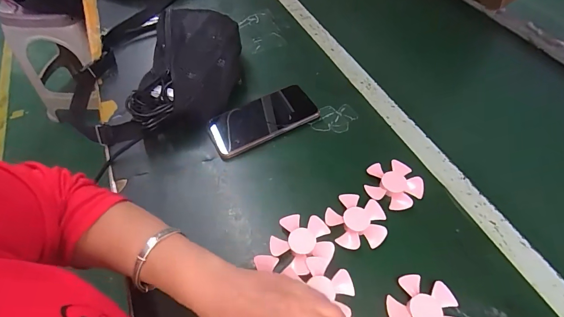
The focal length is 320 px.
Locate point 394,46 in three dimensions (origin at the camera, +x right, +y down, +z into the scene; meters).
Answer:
(0.366, -0.366, 1.053)

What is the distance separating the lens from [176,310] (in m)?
0.328

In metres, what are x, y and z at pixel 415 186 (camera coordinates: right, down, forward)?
(0.173, 0.036, 0.415)

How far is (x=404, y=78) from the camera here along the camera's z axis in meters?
1.126

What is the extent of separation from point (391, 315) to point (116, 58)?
60.6 centimetres

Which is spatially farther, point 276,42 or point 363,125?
point 276,42

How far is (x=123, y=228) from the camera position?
31.3cm

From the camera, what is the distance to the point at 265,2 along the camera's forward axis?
704mm

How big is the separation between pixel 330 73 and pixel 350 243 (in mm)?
307

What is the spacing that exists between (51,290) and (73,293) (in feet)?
0.049

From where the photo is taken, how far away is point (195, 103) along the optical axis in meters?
0.464

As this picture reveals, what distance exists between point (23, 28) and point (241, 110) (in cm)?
107.5

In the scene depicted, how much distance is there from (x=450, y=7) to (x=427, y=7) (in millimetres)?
76

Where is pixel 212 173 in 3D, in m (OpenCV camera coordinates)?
(-0.098, 0.021, 0.451)

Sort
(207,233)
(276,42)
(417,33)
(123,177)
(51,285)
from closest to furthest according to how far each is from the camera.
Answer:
(51,285)
(207,233)
(123,177)
(276,42)
(417,33)

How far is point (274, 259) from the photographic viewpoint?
0.367 metres

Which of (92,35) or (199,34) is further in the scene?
(92,35)

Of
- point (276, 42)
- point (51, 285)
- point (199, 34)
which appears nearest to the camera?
point (51, 285)

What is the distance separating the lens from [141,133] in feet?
1.553

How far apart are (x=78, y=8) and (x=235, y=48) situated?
2.610 ft

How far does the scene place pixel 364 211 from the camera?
0.396 m

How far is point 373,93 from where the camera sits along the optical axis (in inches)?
21.21

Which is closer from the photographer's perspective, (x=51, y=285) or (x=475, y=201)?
(x=51, y=285)
